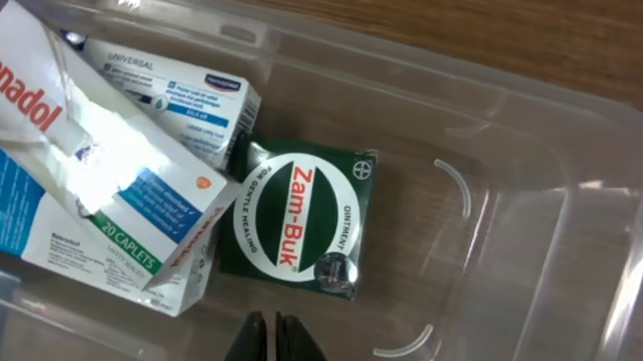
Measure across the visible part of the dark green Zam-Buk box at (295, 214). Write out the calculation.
Real size: about 6.2 cm
Edges: (284, 282), (307, 143)
Size in pixels = sqrt((307 - 284)^2 + (282 - 143)^2) = 141 px
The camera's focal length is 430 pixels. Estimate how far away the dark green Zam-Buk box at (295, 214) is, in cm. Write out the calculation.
Depth = focal length * real size / size in pixels = 430 * 6.2 / 141 = 18.9 cm
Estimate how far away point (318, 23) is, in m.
0.224
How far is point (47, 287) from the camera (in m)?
0.224
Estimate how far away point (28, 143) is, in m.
0.163
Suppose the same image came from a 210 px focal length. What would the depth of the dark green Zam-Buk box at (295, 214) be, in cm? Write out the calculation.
Depth = focal length * real size / size in pixels = 210 * 6.2 / 141 = 9.2 cm
